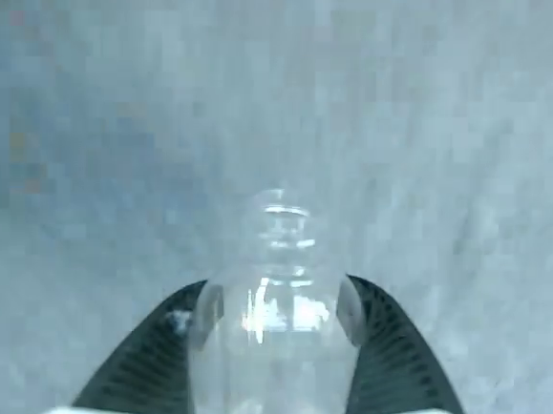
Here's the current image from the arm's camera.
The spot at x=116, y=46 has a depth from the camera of 6 in.
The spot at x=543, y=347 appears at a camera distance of 8 in.
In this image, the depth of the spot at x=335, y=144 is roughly 7 in.
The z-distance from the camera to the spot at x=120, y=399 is 3 in.
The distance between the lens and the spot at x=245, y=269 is 7 in.
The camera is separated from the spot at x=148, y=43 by 6 in.
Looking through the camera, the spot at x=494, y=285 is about 8 in away.
